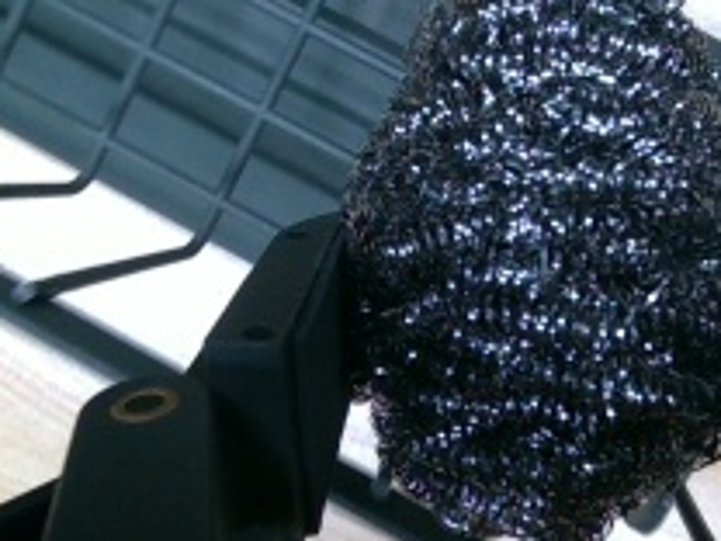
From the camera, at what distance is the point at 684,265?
0.069m

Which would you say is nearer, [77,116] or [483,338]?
[483,338]

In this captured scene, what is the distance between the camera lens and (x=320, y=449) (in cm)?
8.0

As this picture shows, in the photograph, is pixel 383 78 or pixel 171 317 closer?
pixel 383 78

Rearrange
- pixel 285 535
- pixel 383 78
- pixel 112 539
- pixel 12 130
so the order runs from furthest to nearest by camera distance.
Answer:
pixel 12 130
pixel 383 78
pixel 285 535
pixel 112 539

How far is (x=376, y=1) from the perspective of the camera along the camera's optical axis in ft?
0.587

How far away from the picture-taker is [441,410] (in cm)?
7.3

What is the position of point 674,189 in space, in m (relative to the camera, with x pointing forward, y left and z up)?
(0.067, -0.030, 0.008)

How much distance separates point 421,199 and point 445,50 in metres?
0.016

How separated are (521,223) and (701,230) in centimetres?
1.8

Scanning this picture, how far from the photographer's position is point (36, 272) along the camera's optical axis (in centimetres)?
22.0

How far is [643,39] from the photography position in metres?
0.070

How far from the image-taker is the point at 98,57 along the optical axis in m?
0.185

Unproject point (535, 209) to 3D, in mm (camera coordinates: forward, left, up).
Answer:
(68, -16, 6)

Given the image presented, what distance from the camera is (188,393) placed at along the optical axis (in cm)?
7.1

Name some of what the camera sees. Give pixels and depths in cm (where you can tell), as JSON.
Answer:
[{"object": "steel-wool scourer", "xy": [542, 247], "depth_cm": 6.8}, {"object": "wire rack", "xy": [46, 39]}]

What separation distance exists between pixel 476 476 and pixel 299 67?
0.130 metres
